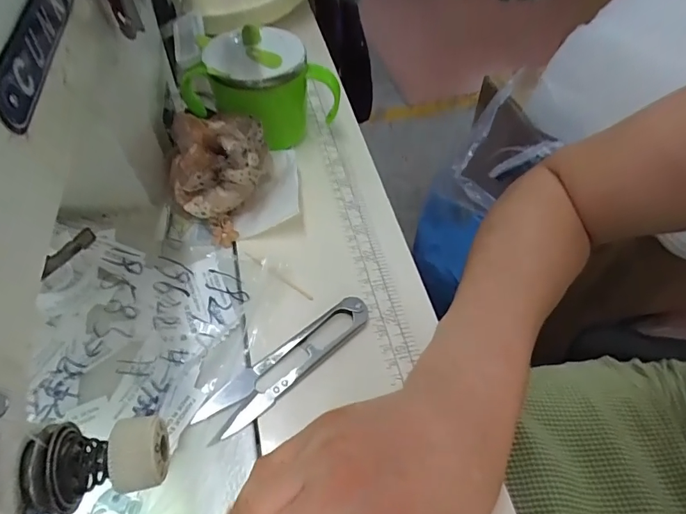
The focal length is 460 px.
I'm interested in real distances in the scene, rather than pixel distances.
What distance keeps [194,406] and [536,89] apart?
758 millimetres

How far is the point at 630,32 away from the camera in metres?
0.832

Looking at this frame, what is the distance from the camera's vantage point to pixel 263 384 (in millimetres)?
273

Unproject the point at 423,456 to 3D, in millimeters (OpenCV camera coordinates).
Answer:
(35, 86, 201)

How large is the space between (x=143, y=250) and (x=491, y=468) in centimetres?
25.9

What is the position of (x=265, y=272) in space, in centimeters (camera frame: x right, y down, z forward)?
(-5.4, 1.0, 31.9)

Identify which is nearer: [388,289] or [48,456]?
[48,456]

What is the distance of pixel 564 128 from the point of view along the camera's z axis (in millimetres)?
901

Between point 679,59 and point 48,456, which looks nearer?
point 48,456

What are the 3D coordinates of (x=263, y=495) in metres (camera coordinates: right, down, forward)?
(-0.035, 0.105, 0.204)

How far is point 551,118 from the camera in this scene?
2.825ft

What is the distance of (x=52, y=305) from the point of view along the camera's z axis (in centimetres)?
29.5

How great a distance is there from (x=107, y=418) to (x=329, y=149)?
265 mm

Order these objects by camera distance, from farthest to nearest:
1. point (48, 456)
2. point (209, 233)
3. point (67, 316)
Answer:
point (209, 233)
point (67, 316)
point (48, 456)

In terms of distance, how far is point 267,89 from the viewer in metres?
0.354

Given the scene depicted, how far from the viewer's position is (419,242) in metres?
0.827

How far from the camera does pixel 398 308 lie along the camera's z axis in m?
0.308

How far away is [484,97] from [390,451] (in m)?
0.952

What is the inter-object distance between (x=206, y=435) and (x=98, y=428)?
0.062m

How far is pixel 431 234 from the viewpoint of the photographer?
2.725 feet

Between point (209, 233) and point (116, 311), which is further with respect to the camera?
point (209, 233)

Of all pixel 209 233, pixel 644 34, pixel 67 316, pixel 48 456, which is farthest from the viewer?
pixel 644 34

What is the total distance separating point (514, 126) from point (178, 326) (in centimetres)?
70.9
